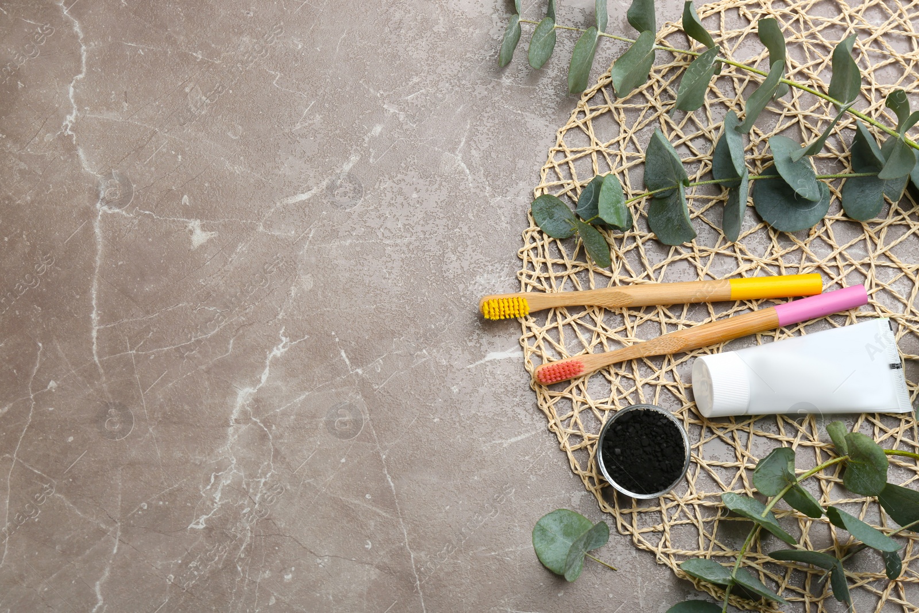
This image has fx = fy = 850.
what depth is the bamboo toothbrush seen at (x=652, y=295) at around 47.0 centimetres
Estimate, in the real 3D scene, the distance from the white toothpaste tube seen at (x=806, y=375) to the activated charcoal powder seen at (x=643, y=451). around 9.8 centimetres
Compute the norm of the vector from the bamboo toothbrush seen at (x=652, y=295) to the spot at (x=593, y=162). around 8.4 centimetres
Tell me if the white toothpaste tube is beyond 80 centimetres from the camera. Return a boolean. false
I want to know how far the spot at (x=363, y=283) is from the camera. around 48.8 centimetres
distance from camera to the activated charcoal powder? around 45.1 centimetres
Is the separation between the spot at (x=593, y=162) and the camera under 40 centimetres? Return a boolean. false
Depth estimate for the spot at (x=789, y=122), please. around 48.7 centimetres
